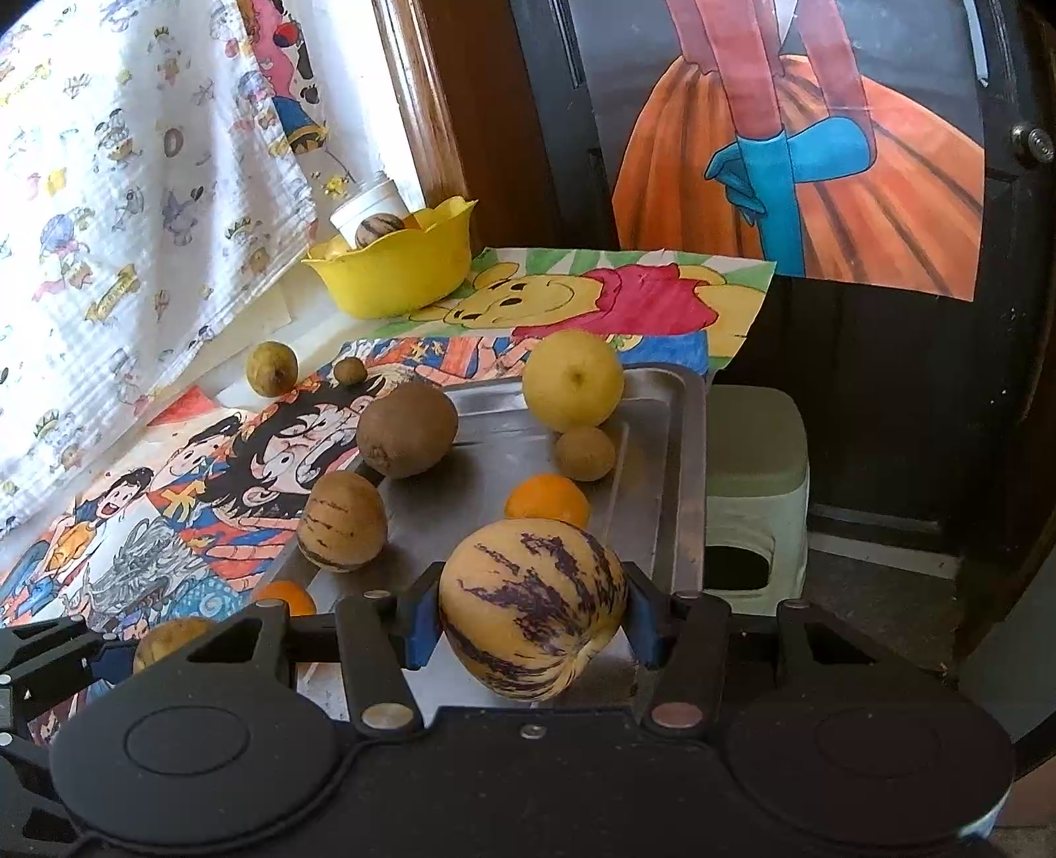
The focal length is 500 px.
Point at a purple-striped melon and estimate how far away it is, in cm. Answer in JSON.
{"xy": [533, 597], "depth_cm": 10.0}
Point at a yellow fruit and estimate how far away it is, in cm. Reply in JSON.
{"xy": [573, 373], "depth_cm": 23.4}
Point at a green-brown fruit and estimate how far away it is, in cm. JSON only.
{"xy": [272, 362], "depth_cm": 40.1}
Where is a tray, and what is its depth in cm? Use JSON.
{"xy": [647, 507], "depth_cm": 21.1}
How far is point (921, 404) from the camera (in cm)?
63.0
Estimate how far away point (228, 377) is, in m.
0.496
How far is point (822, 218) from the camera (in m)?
0.556
